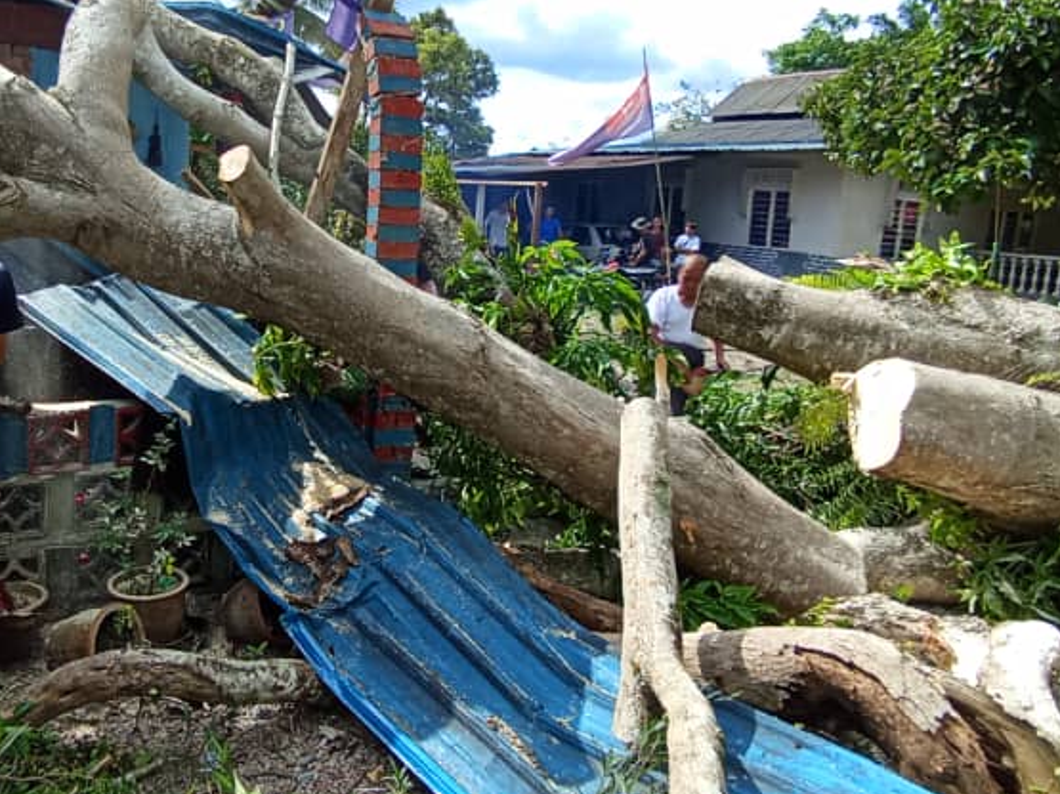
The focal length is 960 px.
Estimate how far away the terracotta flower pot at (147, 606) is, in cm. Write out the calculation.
Endpoints: (105, 588), (189, 588)
Actual span ≈ 31.5 cm
Span in the image = 189 − 105 = 84 px
Depth = focal length × actual span ÷ span in the image = 960 × 31.5 ÷ 84 = 360.0 cm
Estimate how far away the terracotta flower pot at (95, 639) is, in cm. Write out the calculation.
Endpoints: (41, 646), (140, 619)
Actual span ≈ 36.8 cm
Span in the image = √((140 − 41)² + (646 − 619)²) = 103 px
Depth = focal length × actual span ÷ span in the image = 960 × 36.8 ÷ 103 = 343.0 cm
